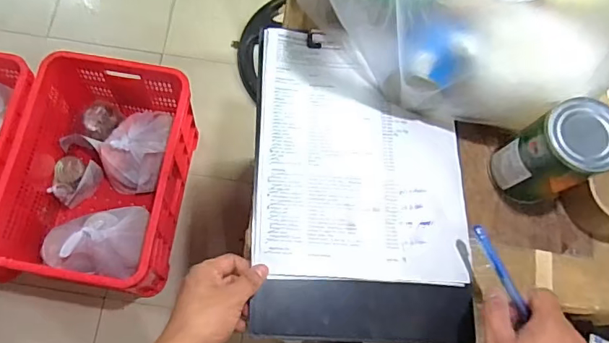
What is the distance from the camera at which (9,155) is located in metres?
1.021

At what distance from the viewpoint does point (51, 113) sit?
117.8 centimetres

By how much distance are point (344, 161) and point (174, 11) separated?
1.256 metres

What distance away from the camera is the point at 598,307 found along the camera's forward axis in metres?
0.532

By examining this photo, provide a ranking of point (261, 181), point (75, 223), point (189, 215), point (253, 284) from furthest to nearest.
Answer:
point (189, 215), point (75, 223), point (261, 181), point (253, 284)

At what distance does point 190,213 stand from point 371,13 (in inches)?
40.09

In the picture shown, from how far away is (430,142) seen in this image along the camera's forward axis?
0.559 metres

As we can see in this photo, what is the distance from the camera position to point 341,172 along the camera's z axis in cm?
52.2

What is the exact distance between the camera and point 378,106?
1.834 ft

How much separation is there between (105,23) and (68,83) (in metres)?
0.397

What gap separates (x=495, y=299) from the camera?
45.9 centimetres

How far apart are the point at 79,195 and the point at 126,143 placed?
0.685 ft

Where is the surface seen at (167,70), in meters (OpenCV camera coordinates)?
(-0.337, -0.248, 1.143)

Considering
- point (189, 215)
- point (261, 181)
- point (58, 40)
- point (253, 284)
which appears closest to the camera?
point (253, 284)

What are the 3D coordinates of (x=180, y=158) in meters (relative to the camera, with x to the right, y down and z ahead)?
(-0.317, -0.034, 1.190)

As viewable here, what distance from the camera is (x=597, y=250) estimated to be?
0.549 meters

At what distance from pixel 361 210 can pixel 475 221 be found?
125 millimetres

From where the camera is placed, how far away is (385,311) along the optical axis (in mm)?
493

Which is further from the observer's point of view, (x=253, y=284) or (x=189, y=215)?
(x=189, y=215)

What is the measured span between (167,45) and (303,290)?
4.165ft

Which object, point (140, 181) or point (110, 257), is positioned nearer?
point (110, 257)

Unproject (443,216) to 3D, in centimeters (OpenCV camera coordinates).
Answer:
(14.5, 4.8, 52.8)

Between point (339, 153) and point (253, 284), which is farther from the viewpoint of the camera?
point (339, 153)
